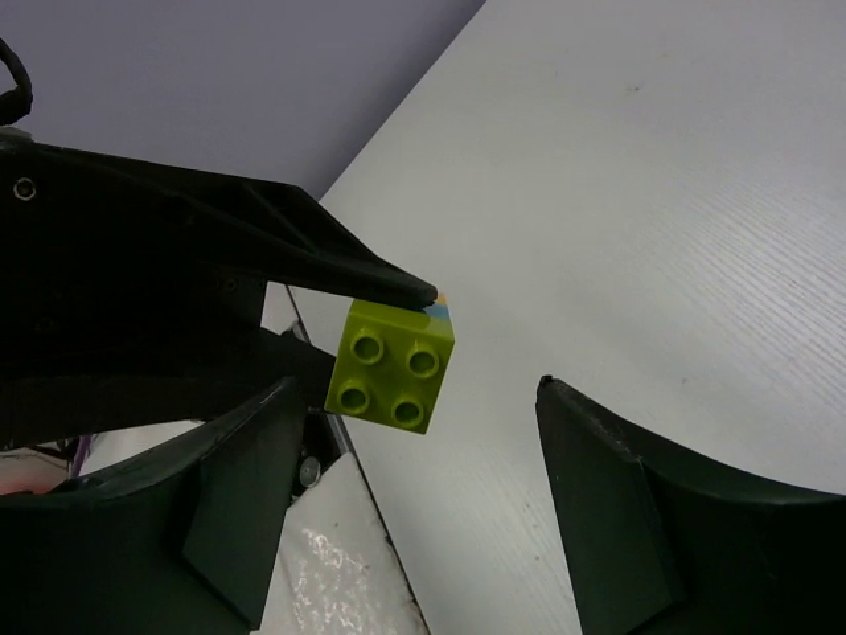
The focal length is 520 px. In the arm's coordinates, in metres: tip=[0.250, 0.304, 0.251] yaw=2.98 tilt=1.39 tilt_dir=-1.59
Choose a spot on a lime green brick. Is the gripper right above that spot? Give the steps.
Lime green brick: at (394, 351)
Spot straight below the gripper: (418, 388)
Offset right in the picture ≈ 0.003 m
Offset up in the picture ≈ 0.006 m
Picture right, in the arm's axes = (cos(yaw), sin(yaw)) = (cos(2.98), sin(2.98)) = (-0.987, 0.161)
Picture up, in the arm's axes = (-sin(yaw), cos(yaw)) = (-0.161, -0.987)
Move = offset right * picture right + offset up * picture up = 0.003 * (-0.987, 0.161) + 0.006 * (-0.161, -0.987) = (-0.004, -0.005) m
New position = tip + move = (0.250, 0.304) + (-0.004, -0.005) = (0.246, 0.299) m
Length of the move = sqrt((-0.004)^2 + (-0.005)^2) = 0.006 m
Lined up (within 0.02 m)? 0.006 < 0.02, so yes
